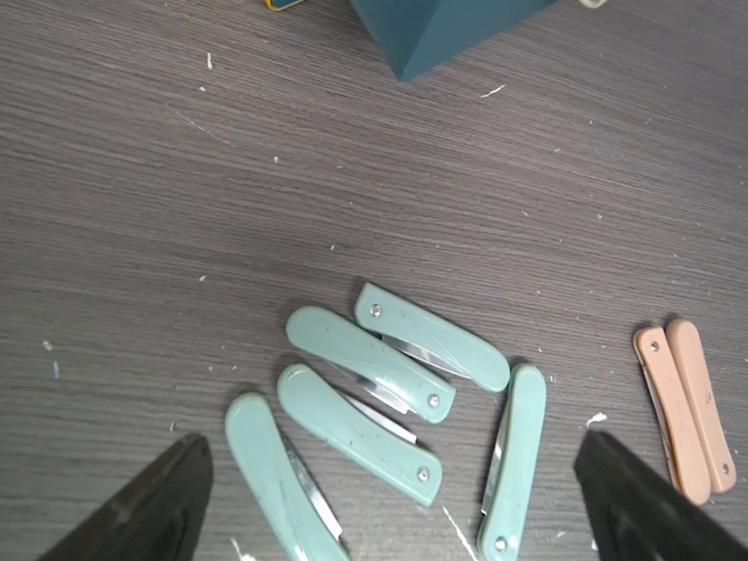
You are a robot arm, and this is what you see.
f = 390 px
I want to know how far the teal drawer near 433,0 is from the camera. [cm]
12.7
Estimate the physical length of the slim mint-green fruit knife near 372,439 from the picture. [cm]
9.7
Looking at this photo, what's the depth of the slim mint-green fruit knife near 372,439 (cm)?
19.8
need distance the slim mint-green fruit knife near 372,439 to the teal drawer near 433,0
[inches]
7.2
